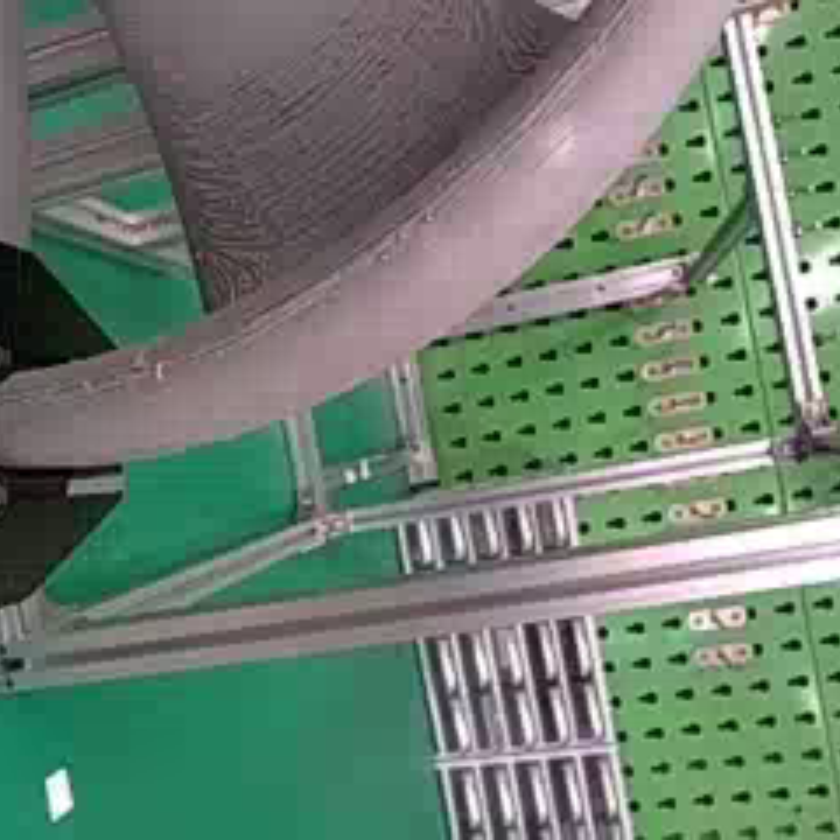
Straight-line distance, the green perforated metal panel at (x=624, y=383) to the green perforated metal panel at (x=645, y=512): 18.3 cm.
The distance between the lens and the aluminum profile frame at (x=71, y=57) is 29.2 cm.
